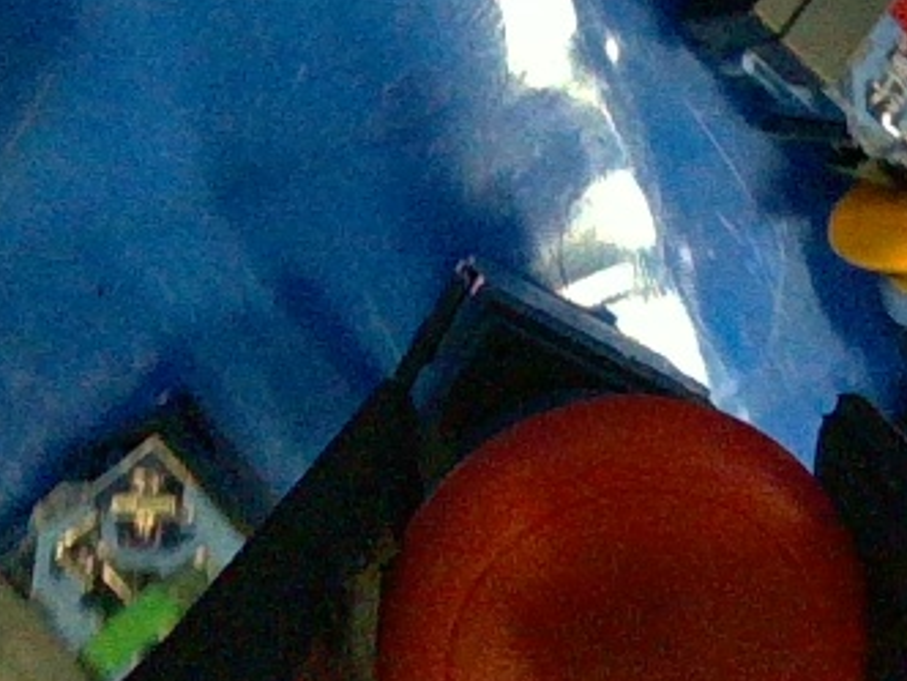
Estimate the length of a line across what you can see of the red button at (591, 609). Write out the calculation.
True size ≈ 3.5 cm
Edges: (383, 609), (864, 609)
Size in pixels = 864 − 383 = 481 px
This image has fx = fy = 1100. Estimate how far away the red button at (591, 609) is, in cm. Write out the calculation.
Depth = focal length × true size ÷ size in pixels = 1100 × 3.5 ÷ 481 = 8.0 cm
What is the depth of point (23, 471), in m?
0.145
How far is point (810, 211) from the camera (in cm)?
16.6
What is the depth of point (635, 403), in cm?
8.0
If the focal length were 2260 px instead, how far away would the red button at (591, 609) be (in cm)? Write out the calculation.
Depth = focal length × true size ÷ size in pixels = 2260 × 3.5 ÷ 481 = 16.4 cm
